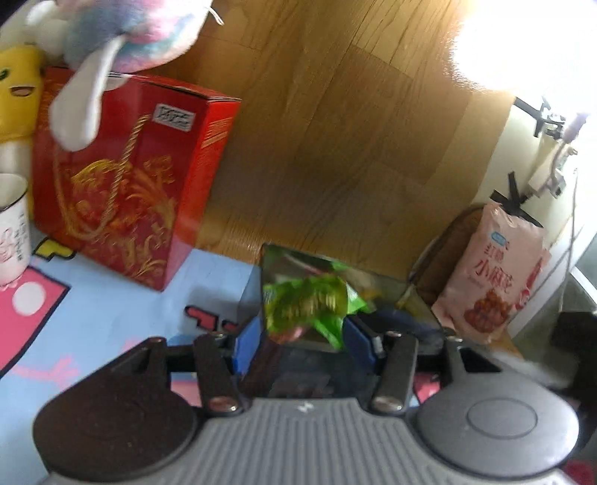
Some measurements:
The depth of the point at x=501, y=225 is 372mm.
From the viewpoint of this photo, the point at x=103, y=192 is 201mm away.
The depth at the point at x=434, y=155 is 331mm.
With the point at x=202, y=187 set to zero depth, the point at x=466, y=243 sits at 158mm.
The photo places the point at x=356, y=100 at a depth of 288mm.
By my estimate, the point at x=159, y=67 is 236mm from the camera.
